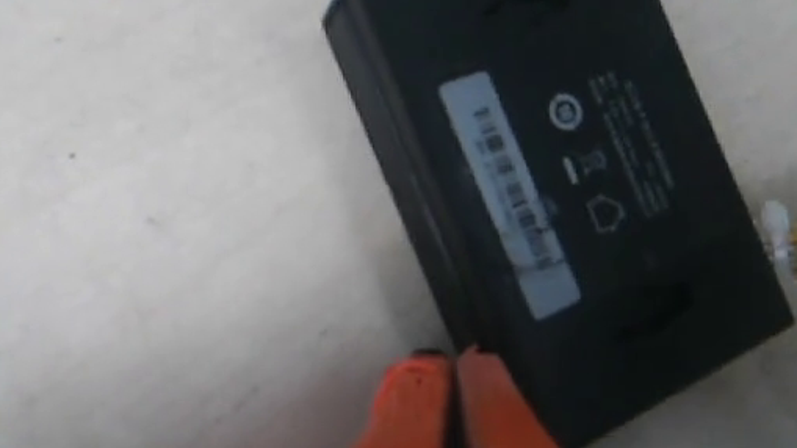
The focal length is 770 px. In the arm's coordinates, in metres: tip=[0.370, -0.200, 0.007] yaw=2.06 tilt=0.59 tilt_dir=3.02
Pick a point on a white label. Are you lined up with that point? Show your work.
White label: pixel (492, 152)
Where the gripper would land: (420, 391)
Gap right in the image ≈ 0.003 m
Gap up in the image ≈ 0.039 m
Image right, in the arm's axes = (cos(yaw), sin(yaw)) = (cos(2.06), sin(2.06)) = (-0.470, 0.883)
Image up, in the arm's axes = (-sin(yaw), cos(yaw)) = (-0.883, -0.470)
Move = gap right × image right + gap up × image up = 0.003 × (-0.470, 0.883) + 0.039 × (-0.883, -0.470) = (-0.036, -0.016) m
Goal = tip + move = (0.370, -0.200) + (-0.036, -0.016) = (0.334, -0.216) m
Length of the move = √((-0.036)² + (-0.016)²) = 0.039 m
Lined up (within 0.02 m)? 0.039 ≥ 0.02, so no
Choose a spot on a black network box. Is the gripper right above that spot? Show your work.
Black network box: pixel (559, 176)
Where the gripper would land: (420, 391)
Gap right in the image ≈ 0.014 m
Gap up in the image ≈ 0.035 m
Image right, in the arm's axes = (cos(yaw), sin(yaw)) = (cos(2.06), sin(2.06)) = (-0.470, 0.883)
Image up, in the arm's axes = (-sin(yaw), cos(yaw)) = (-0.883, -0.470)
Move = gap right × image right + gap up × image up = 0.014 × (-0.470, 0.883) + 0.035 × (-0.883, -0.470) = (-0.037, -0.004) m
Goal = tip + move = (0.370, -0.200) + (-0.037, -0.004) = (0.333, -0.204) m
Length of the move = √((-0.037)² + (-0.004)²) = 0.037 m
Lined up (within 0.02 m)? 0.037 ≥ 0.02, so no
